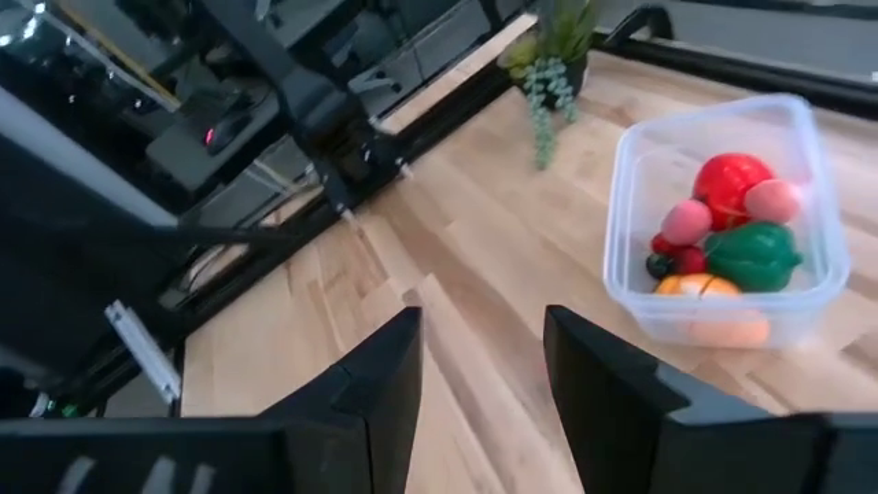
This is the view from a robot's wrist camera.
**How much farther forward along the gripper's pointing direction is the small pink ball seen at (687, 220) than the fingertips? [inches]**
Estimated 8.6 in.

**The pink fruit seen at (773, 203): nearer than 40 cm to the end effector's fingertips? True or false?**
true

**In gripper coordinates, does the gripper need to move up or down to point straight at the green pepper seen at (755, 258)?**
In the end effector's frame, pointing straight at the green pepper seen at (755, 258) requires the gripper to move down.

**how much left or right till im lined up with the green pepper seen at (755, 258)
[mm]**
Best guess: 190 mm to the right.

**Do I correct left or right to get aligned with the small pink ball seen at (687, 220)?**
Right!

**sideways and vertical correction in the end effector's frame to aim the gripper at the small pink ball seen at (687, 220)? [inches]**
It's 6.5 in to the right and 1.6 in down in the gripper's frame.

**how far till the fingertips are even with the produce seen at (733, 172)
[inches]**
Something like 9.1 in.

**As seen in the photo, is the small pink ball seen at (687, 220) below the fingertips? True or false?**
False.

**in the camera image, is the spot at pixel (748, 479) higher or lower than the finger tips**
The spot at pixel (748, 479) is lower in the camera image.

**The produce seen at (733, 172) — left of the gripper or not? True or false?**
false

